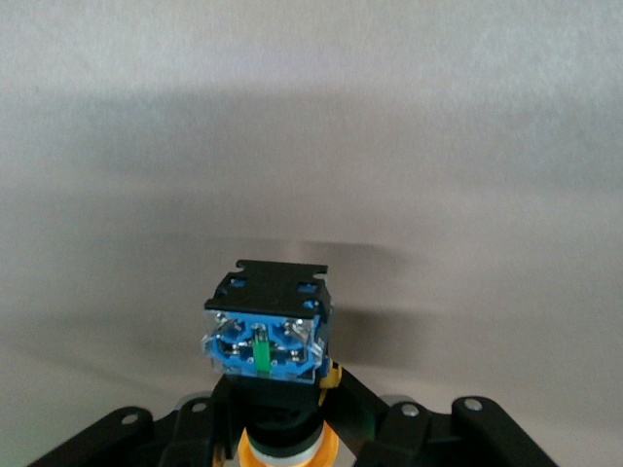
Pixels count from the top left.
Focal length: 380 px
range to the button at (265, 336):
103 millimeters
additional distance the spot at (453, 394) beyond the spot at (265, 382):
64 millimeters
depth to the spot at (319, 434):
128 millimeters
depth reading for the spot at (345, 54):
133 millimeters
